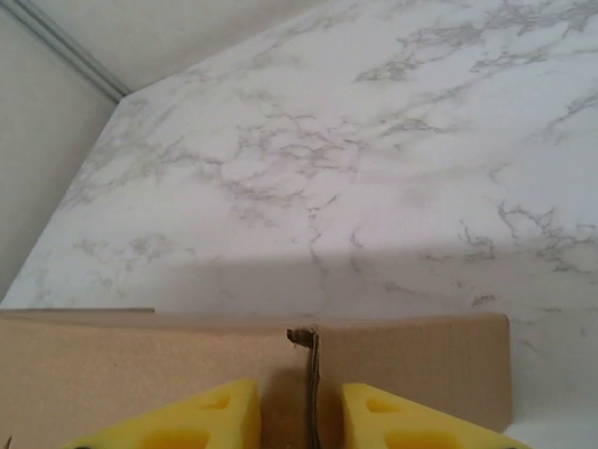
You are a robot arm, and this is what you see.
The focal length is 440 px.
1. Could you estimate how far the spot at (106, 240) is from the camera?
It's about 55.4 cm away.
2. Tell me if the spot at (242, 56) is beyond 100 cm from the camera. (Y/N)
N.
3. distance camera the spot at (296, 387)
About 8.9 cm from the camera.
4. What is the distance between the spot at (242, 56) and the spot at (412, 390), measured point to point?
That's roughly 57.4 cm.
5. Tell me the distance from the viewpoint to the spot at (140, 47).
The spot at (140, 47) sits about 76.1 cm away.
